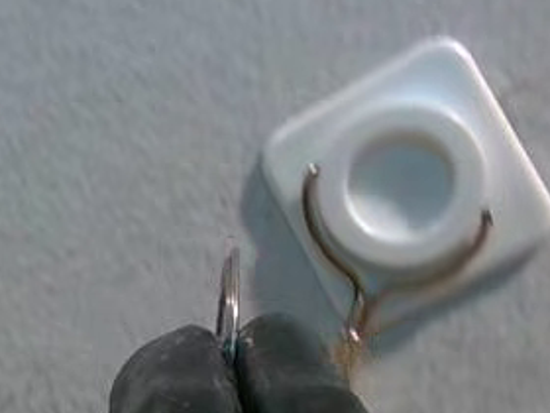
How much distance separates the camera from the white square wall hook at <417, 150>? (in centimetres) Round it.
14
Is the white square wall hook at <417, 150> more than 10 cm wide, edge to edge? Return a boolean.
False
